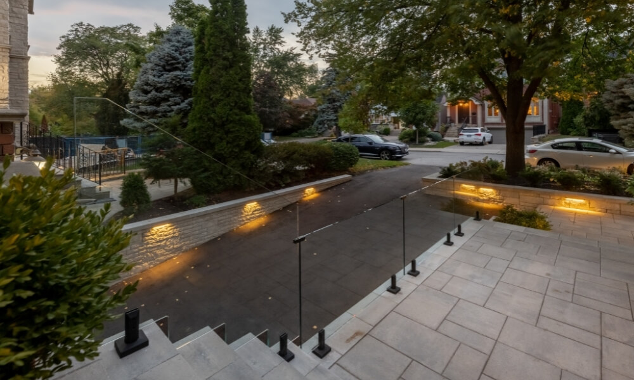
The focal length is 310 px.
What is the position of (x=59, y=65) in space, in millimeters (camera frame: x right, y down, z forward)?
(-19508, -9454, 23750)

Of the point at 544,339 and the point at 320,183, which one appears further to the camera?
the point at 320,183

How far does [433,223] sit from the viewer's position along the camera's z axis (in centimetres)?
513

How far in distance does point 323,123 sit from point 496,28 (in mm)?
18541

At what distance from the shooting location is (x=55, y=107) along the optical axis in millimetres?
24719

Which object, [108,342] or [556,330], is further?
[556,330]

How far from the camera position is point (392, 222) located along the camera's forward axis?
4.39 m

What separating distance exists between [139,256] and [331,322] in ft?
10.4

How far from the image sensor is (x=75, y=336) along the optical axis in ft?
4.46

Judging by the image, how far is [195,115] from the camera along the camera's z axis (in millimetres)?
7770

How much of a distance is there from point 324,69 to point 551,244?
2101 cm

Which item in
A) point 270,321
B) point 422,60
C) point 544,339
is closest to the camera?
point 544,339

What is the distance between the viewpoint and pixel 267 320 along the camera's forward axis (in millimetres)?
3590

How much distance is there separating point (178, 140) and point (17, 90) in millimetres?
8446

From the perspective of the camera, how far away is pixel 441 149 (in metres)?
21.1

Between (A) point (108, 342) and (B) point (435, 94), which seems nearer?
(A) point (108, 342)

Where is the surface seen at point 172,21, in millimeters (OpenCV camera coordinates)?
(-8698, -10151, 18875)

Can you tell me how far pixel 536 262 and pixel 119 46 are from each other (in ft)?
98.3

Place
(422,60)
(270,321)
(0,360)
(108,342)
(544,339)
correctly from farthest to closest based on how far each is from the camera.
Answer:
(422,60) → (270,321) → (544,339) → (108,342) → (0,360)

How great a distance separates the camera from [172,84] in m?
13.6

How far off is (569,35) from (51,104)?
1289 inches

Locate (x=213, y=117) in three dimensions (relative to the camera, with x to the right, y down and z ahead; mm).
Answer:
(-2514, -1771, 7637)

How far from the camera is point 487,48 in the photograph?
6098mm
